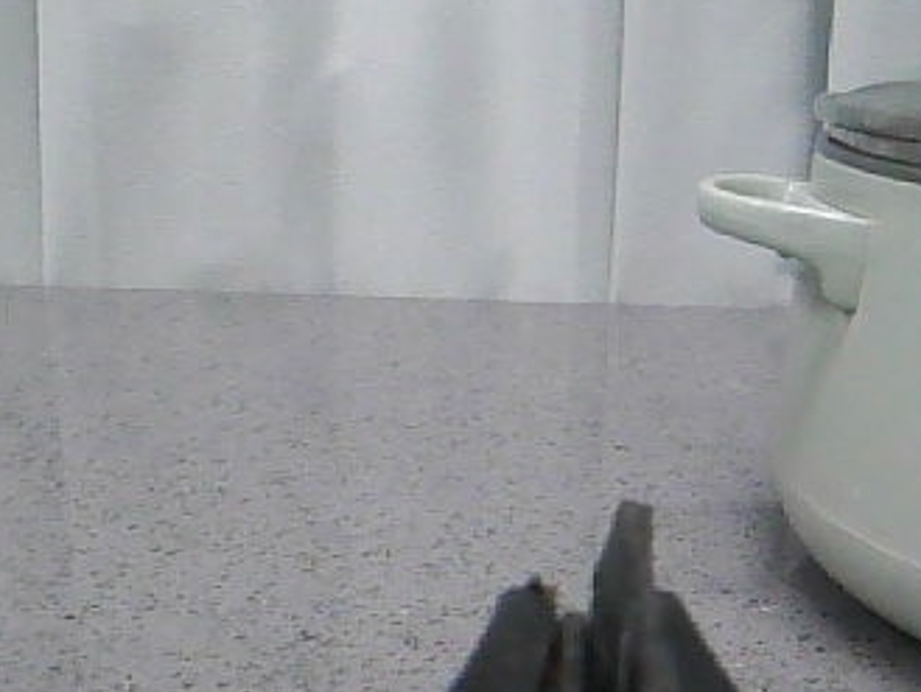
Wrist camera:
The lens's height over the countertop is 17.2 cm.
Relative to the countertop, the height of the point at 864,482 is 5.1 cm.
